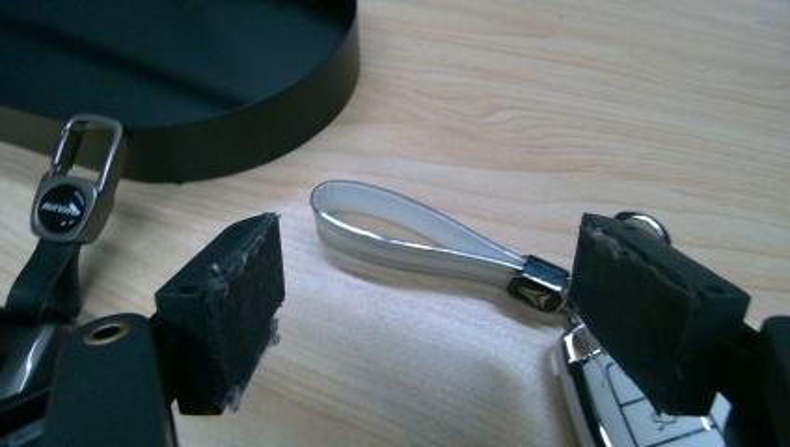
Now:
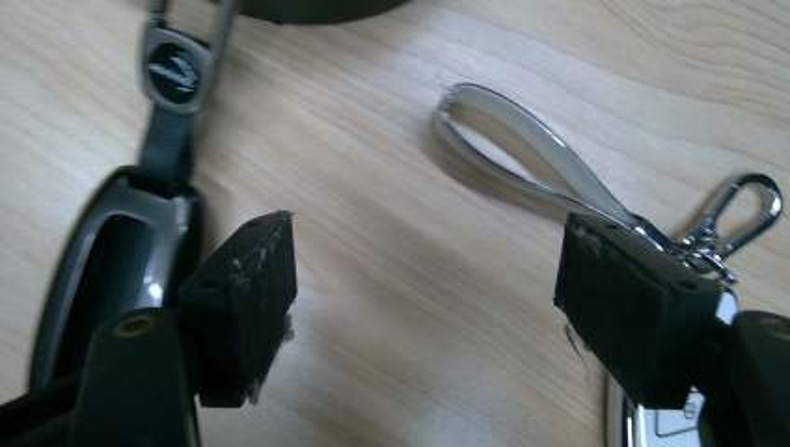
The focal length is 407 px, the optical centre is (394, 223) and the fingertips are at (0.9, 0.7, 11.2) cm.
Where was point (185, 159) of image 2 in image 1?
[63, 290]
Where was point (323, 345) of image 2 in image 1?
out of view
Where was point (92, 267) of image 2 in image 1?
out of view
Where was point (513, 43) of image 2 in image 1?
[379, 163]
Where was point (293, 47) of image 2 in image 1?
[191, 197]
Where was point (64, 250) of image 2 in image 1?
out of view
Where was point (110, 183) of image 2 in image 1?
out of view
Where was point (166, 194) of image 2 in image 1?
[32, 323]
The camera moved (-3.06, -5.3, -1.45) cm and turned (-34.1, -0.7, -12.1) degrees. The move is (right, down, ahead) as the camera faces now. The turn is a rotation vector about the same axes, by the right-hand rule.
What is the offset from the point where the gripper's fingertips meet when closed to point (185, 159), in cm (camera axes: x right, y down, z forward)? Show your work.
Same point in image 1: (63, 290)
Lens distortion: small
Corrected for the turn = (63, 290) rotated by (34.1, 0.7, 12.1) degrees = (45, -48)
Disparity in y = -48 - 159 = -207 px
Pixels from centre = -48 - 223 = -271 px
Depth = (focal length * move down - pixels from centre * move ahead) / disparity = (407 * (-5.3) - (-271) * (-1.45)) / (-207) = (-2157.1 - 392.95) / (-207) = -2550.05 / (-207) = 12.3 cm
Right of the camera = (x - centre x) * depth / focal length = (185 - 394) * 12.3 / 407 = -6.3 cm
Down from the camera = (y - centre y) * depth / focal length = (159 - 223) * 12.3 / 407 = -1.9 cm
From the fingertips = (right, down, depth) - fingertips = (-6.3, -1.9, 12.3) - (0.9, 0.7, 11.2) = (-7.2, -2.6, 1.1) cm
Would the fingertips close on that exact spot? no
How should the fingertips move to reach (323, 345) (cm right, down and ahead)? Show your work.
Same point in image 1: out of view, so can't triangulate
Depth ~ 13.9 cm
Right of the camera = (x - centre x) * depth / focal length = (323 - 394) * 13.9 / 407 = -2.4 cm
Down from the camera = (y - centre y) * depth / focal length = (345 - 223) * 13.9 / 407 = 4.2 cm
From the fingertips = (right, down, depth) - fingertips = (-2.4, 4.2, 13.9) - (0.9, 0.7, 11.2) = (-3.3, 3.5, 2.7) cm
Would the fingertips close on that exact spot? no
